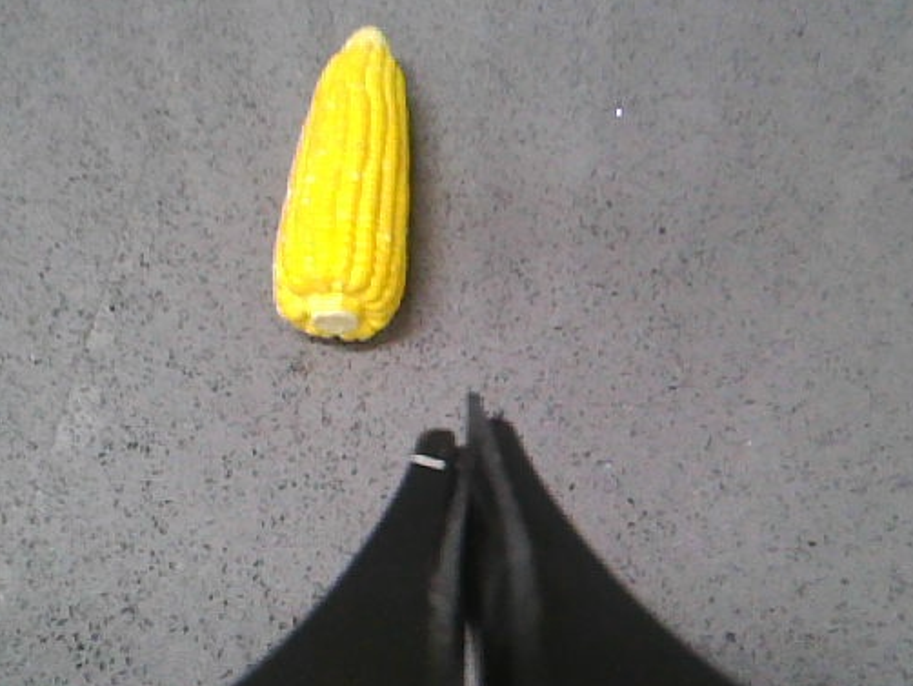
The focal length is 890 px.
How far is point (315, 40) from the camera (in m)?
0.49
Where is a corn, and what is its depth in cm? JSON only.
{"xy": [341, 244], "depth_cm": 33.5}
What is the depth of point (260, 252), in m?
0.39
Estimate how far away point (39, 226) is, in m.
0.40
